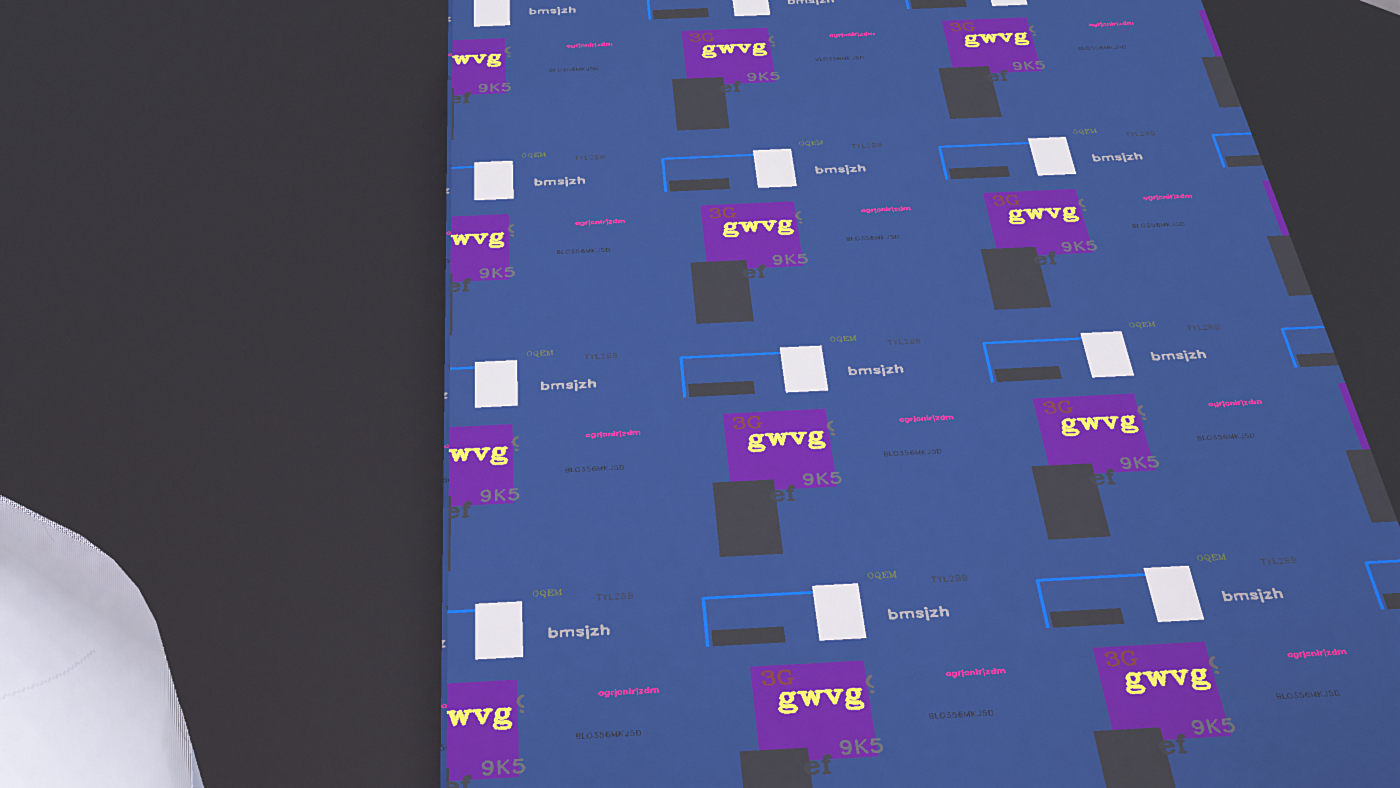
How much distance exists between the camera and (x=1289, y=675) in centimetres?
35.4

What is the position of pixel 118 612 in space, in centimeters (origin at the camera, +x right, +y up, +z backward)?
(-6.2, -2.3, -23.6)

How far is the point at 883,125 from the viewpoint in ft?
1.470

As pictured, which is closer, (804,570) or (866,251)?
(804,570)

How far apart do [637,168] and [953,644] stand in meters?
0.129

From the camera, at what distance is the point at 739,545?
0.372 metres

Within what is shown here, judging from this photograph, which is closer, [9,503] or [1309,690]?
[9,503]

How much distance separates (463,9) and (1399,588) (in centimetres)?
22.9

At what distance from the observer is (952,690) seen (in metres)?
0.352

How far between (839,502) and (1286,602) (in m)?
0.076

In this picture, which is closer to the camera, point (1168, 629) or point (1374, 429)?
point (1168, 629)

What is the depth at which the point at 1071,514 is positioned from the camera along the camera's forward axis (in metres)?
0.377

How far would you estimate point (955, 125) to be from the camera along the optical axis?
448 mm

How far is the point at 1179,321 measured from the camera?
0.410m

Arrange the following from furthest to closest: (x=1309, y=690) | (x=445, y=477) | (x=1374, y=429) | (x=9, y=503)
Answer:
(x=1374, y=429) > (x=445, y=477) > (x=1309, y=690) > (x=9, y=503)

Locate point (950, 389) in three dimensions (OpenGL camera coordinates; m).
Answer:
(0.045, 0.001, -0.397)

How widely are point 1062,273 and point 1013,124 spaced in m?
0.044

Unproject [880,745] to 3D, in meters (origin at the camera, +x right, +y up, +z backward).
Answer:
(0.028, -0.055, -0.345)

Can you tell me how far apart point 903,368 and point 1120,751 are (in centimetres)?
8.8

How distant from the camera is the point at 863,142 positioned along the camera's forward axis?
44.4 centimetres

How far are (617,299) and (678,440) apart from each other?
0.123 ft

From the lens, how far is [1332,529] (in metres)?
0.375

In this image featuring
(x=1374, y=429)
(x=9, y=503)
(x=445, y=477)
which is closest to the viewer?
(x=9, y=503)
